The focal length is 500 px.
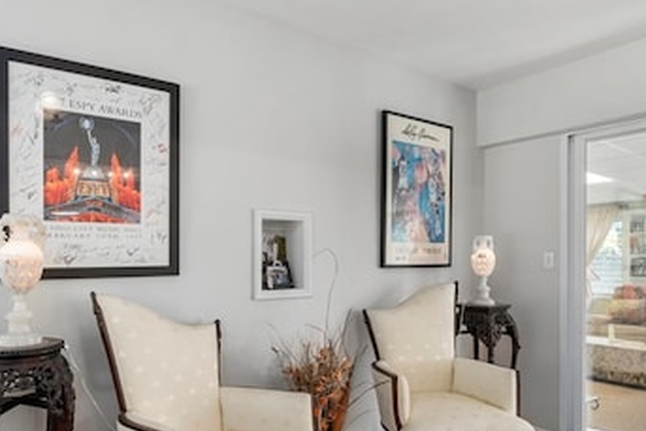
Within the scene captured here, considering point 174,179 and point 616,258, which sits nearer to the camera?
point 174,179

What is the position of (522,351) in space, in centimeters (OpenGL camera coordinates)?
(139, -96, -351)

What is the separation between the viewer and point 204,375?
2101 mm

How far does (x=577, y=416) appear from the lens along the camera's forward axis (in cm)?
321

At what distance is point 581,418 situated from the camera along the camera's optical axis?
3199mm

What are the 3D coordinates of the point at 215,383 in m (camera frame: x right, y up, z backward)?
(-0.47, -0.74, -2.14)

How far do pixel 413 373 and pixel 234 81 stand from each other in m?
1.87

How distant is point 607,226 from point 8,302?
335 centimetres

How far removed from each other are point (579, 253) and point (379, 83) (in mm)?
1694

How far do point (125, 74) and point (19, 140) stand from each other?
52 cm

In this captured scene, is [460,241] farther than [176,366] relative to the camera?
Yes

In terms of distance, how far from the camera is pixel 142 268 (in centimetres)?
217

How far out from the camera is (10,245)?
1655mm

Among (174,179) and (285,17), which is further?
(285,17)

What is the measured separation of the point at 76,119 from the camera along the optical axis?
2.05 metres

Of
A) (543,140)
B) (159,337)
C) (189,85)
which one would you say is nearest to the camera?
(159,337)

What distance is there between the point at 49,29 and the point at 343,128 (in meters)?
1.59

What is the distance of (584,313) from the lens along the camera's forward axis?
3.27 meters

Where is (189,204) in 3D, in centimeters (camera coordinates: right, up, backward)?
(-64, 5, -236)

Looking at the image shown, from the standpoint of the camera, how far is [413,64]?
3.37 m

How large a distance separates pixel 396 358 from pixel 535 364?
122 centimetres

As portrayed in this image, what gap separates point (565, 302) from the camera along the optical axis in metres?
3.32

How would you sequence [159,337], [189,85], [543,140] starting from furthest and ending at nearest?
[543,140]
[189,85]
[159,337]
